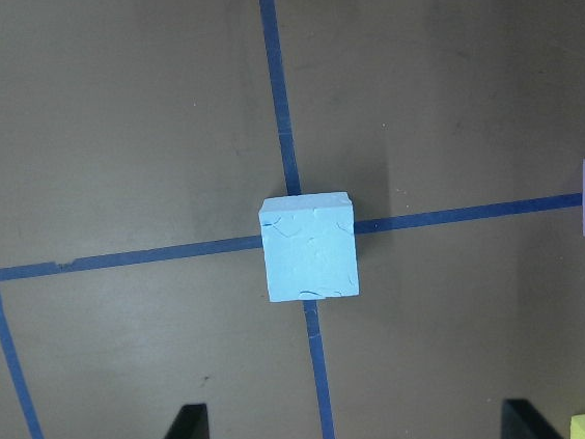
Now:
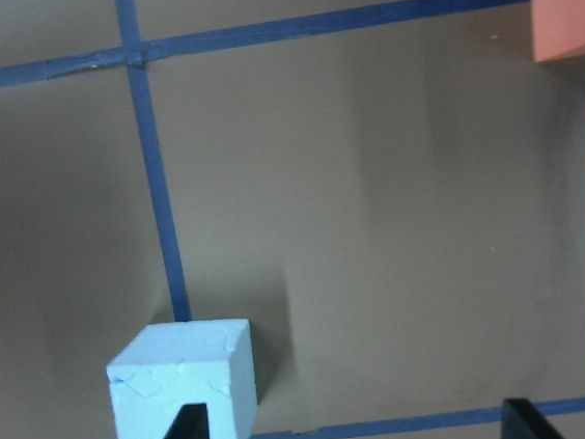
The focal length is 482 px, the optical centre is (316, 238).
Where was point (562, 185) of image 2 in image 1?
[242, 50]
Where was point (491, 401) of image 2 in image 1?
[208, 234]
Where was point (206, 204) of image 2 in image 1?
out of view
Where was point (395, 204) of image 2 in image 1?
[111, 66]
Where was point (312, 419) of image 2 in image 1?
[66, 251]
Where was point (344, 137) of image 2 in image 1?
[63, 8]
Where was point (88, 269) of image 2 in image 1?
out of view
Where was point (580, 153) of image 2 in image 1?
[253, 22]
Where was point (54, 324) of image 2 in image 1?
out of view
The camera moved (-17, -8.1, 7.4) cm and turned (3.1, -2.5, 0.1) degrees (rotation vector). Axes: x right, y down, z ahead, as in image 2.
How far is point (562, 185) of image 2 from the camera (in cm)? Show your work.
Same point in image 1: (242, 50)
Lens distortion: small
With the camera's turn undone = (242, 50) rotated by (-3.1, 2.5, -0.1) degrees = (264, 81)
Parallax in x = 264 - 562 = -298 px
Pixels from centre = 264 - 316 = -52 px
Depth = (focal length * move right - pixels from centre * move ahead) / parallax = (482 * (-17) - (-52) * 7.4) / (-298) = (-8194 - (-384.8)) / (-298) = -7809.2 / (-298) = 26.2 cm
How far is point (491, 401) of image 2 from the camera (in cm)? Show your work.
Same point in image 1: (208, 234)
Lens distortion: small
With the camera's turn undone = (208, 234) rotated by (-3.1, 2.5, -0.1) degrees = (230, 260)
Parallax in x = 230 - 491 = -261 px
Pixels from centre = 230 - 316 = -86 px
Depth = (focal length * move right - pixels from centre * move ahead) / parallax = (482 * (-17) - (-86) * 7.4) / (-261) = (-8194 - (-636.4)) / (-261) = -7557.6 / (-261) = 29.0 cm
